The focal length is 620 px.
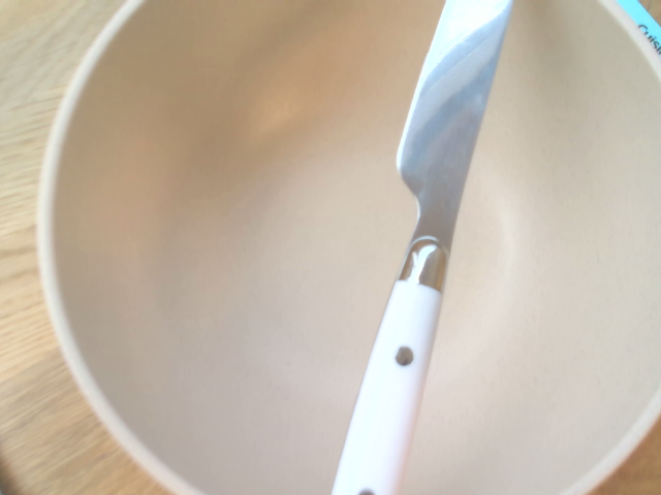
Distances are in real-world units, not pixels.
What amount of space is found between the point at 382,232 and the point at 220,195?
70 millimetres

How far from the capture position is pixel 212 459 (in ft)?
0.644

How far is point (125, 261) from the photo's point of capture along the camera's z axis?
0.696 feet

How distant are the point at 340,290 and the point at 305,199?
0.136 ft

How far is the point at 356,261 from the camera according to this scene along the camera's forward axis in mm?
263

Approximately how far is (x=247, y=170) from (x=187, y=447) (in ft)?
0.372

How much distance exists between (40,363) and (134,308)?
0.224 ft

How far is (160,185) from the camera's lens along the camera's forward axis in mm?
230

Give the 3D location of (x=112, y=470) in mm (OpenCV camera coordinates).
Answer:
(-85, 89, 245)

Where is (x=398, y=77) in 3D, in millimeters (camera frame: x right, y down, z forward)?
(27, -68, 260)

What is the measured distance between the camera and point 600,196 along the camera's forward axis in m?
0.241

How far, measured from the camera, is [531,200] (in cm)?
26.6

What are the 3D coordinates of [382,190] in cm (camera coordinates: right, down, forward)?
(2.2, -2.2, 26.9)

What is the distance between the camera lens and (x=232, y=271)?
0.825ft

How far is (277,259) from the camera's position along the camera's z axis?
0.260 m

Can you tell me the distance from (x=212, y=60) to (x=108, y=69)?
0.045 meters

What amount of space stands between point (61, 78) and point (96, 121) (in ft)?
0.319

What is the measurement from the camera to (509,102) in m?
0.258
